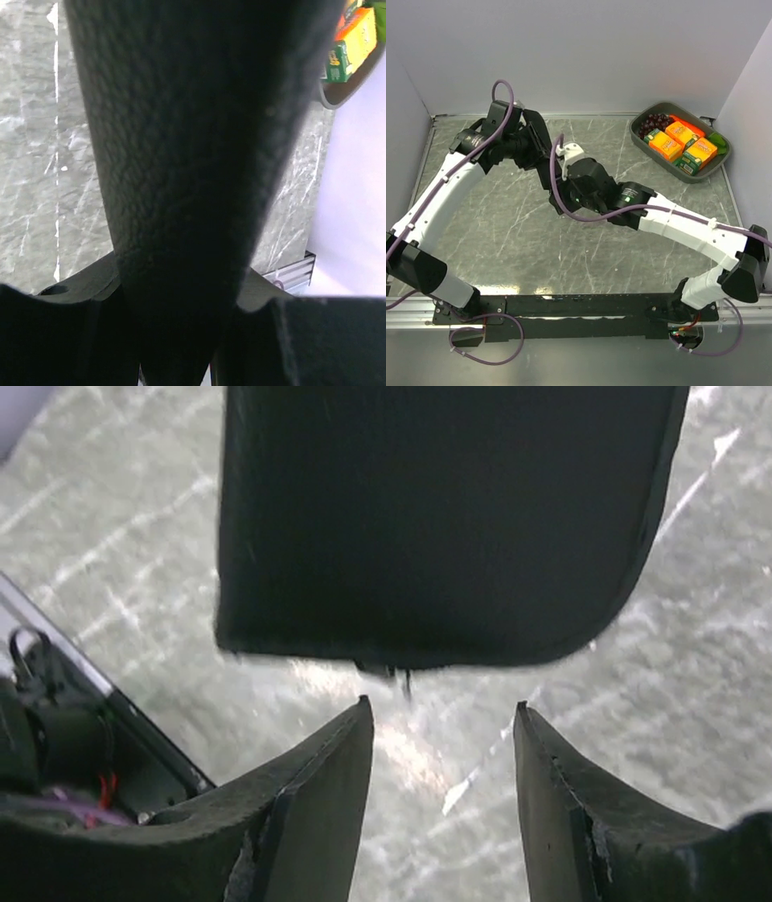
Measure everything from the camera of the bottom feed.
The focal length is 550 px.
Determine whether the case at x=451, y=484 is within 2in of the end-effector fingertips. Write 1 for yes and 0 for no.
0
